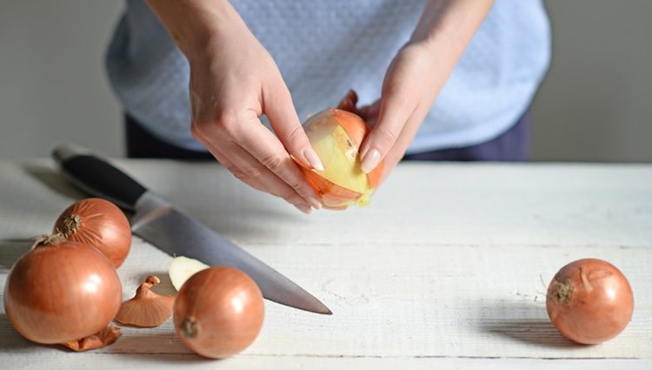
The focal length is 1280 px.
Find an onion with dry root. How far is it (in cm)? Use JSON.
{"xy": [340, 158], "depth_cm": 95.6}
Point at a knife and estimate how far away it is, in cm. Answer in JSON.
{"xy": [175, 227], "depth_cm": 104.3}
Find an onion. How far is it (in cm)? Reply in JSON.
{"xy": [61, 292], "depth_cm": 85.1}
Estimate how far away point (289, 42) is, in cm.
114.9
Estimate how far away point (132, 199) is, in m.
1.078
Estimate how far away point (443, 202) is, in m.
1.120
